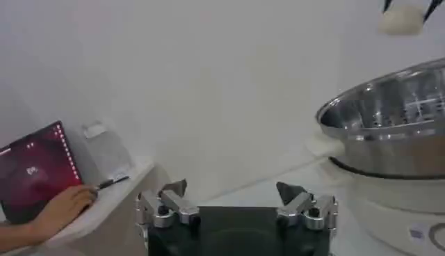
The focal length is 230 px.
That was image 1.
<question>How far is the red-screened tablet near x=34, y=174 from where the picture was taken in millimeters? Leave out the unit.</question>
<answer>824</answer>
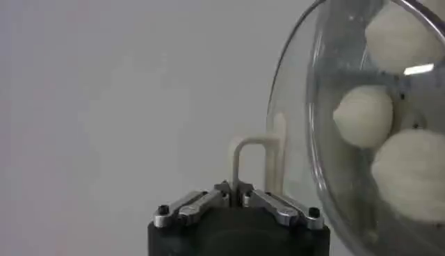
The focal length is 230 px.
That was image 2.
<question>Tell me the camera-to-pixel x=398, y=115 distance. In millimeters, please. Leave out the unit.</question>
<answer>245</answer>
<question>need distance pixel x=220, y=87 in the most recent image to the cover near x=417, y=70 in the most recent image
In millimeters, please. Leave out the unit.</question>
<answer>360</answer>
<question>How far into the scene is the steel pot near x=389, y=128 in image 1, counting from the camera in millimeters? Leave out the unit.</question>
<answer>273</answer>
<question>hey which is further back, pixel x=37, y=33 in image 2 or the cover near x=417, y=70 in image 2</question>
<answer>pixel x=37, y=33 in image 2</answer>
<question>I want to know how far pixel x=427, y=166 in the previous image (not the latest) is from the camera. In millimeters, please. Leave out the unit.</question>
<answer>268</answer>
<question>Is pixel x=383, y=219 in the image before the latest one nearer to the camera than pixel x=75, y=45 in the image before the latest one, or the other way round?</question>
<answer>pixel x=383, y=219 in the image before the latest one</answer>
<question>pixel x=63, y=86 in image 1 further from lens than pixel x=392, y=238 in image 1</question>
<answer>yep</answer>
